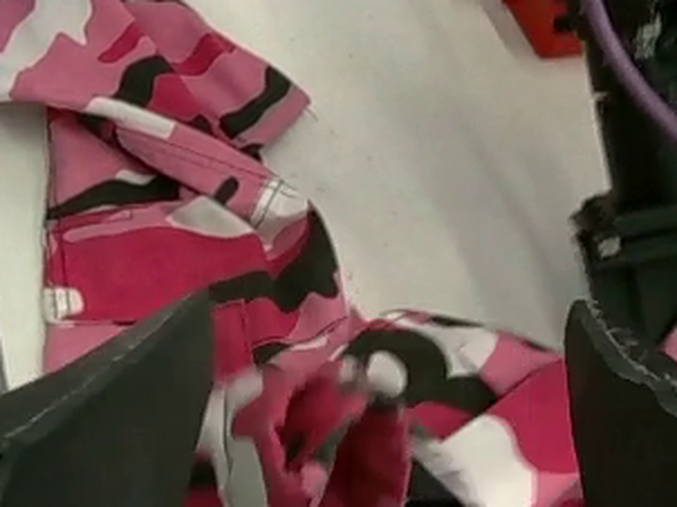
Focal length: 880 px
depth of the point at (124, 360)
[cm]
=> About 11.5 centimeters.
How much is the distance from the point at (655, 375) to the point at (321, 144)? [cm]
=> About 50.4 centimeters.
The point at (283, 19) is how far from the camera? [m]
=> The point at (283, 19) sits about 0.656 meters away.
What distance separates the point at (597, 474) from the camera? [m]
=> Maybe 0.124 meters.
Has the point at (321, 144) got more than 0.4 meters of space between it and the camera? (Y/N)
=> Y.
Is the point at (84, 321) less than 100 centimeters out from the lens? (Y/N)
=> Y.
